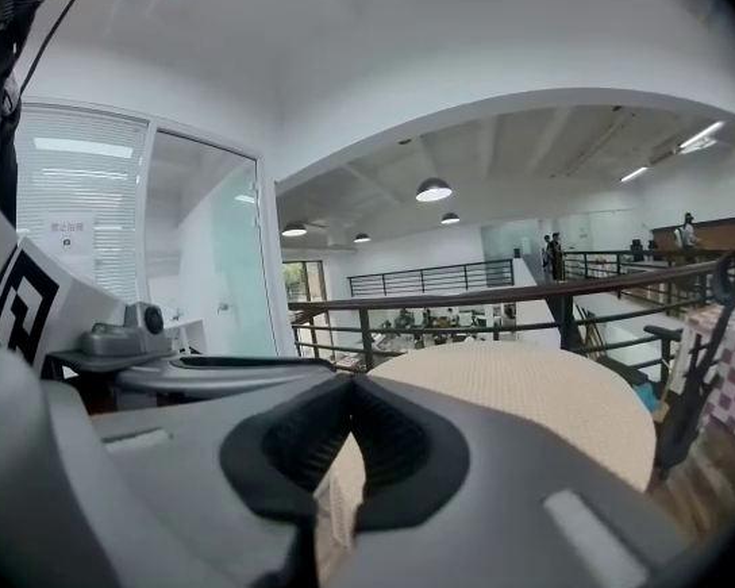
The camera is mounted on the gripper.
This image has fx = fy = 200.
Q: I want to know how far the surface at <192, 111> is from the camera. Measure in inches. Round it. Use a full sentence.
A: Relative to the camera, the surface at <192, 111> sits at a depth of 35 inches.
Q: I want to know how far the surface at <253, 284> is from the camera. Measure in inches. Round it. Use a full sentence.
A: Relative to the camera, the surface at <253, 284> sits at a depth of 66 inches.
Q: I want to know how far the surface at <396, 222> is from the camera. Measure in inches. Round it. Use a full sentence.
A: Relative to the camera, the surface at <396, 222> sits at a depth of 294 inches.
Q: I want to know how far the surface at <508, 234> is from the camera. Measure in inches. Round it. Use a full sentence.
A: Relative to the camera, the surface at <508, 234> sits at a depth of 258 inches.
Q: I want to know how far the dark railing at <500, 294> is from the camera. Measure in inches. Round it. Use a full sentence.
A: Relative to the camera, the dark railing at <500, 294> sits at a depth of 45 inches.
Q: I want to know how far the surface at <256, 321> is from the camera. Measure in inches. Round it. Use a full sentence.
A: Relative to the camera, the surface at <256, 321> sits at a depth of 67 inches.
